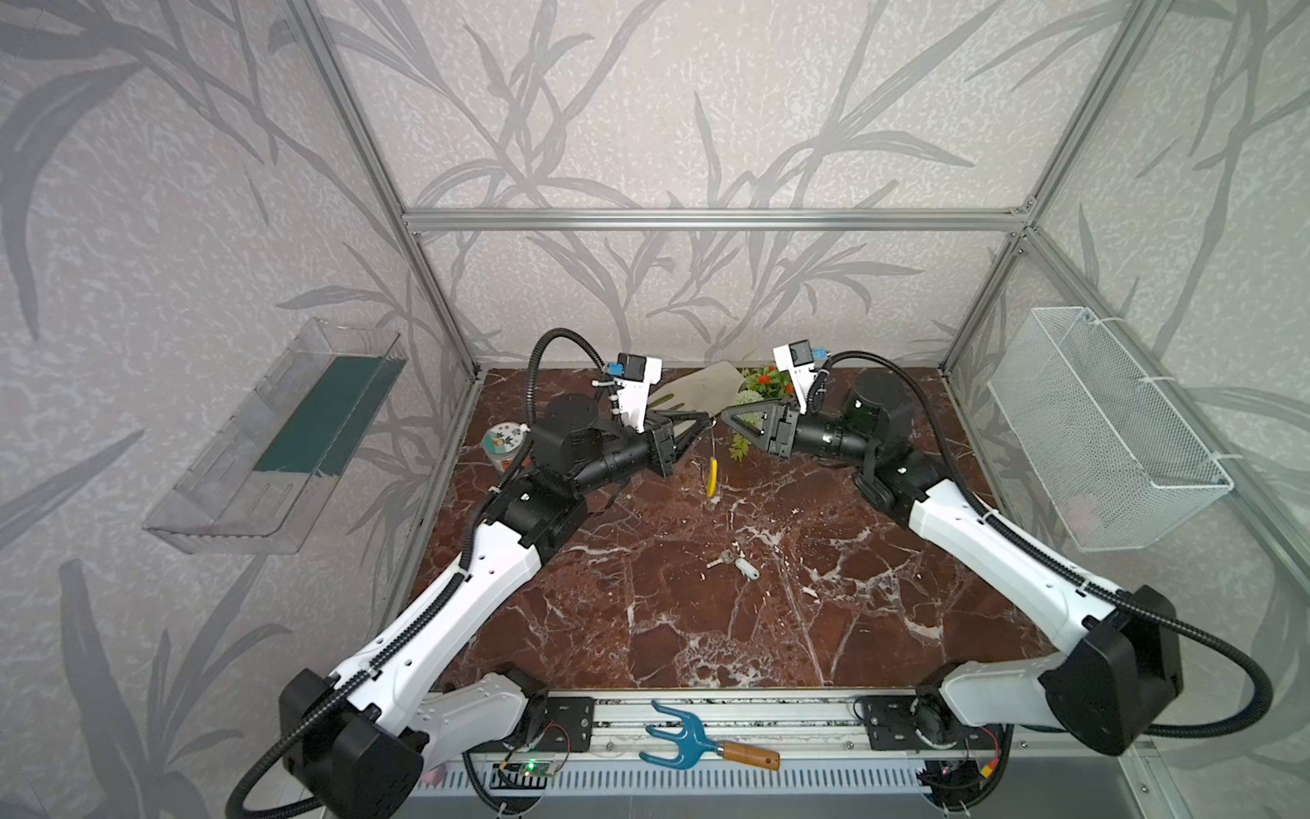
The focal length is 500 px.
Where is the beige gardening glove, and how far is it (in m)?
(708, 388), 1.195 m
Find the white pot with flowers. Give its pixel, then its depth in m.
(762, 383), 0.996 m
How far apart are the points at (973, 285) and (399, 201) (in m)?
1.195
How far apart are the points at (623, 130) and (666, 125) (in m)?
0.075
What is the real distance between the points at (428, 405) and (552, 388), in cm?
26.9
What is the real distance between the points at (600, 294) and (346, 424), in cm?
60.9
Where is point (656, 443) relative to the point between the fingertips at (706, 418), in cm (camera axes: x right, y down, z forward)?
-6.0, 2.8, -8.7
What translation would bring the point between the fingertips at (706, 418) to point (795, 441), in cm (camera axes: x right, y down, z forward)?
11.2, 2.9, -2.8
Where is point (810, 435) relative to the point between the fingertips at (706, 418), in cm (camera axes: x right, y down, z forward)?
12.9, 2.1, -3.6
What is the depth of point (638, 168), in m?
0.921
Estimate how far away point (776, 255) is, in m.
1.063
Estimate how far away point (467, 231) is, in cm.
100.6
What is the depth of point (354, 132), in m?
0.826
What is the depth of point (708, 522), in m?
0.972
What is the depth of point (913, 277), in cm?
110.7
